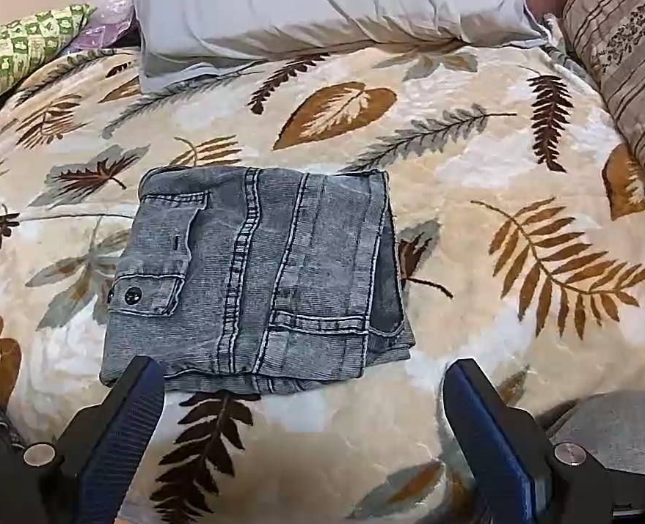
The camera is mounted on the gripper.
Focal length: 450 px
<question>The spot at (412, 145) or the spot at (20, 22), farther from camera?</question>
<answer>spot at (20, 22)</answer>
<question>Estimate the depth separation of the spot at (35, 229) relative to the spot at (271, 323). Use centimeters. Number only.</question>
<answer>16.0</answer>
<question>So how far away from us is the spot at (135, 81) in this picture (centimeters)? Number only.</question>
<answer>70.8</answer>
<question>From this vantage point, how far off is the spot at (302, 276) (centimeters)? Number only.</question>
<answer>32.5</answer>
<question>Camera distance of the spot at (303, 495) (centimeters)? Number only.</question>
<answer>28.3</answer>
